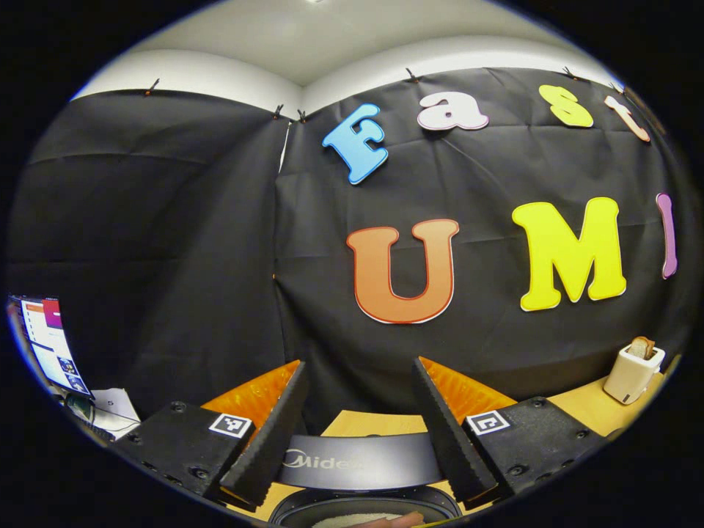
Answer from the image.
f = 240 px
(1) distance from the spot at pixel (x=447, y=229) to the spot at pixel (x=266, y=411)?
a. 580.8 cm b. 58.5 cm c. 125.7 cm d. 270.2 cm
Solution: b.
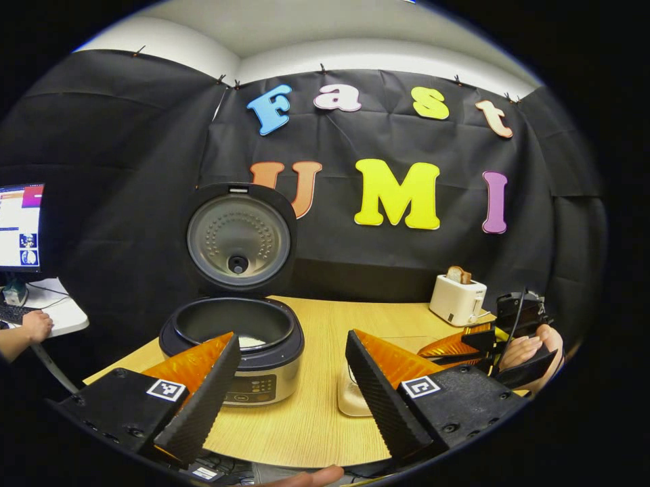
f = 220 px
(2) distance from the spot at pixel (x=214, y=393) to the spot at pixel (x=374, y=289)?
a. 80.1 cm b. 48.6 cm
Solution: a.
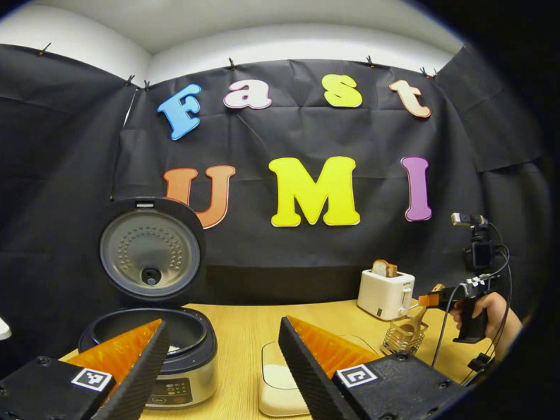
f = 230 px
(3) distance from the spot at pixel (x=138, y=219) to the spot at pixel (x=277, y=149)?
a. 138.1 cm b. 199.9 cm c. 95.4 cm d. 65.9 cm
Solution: d.
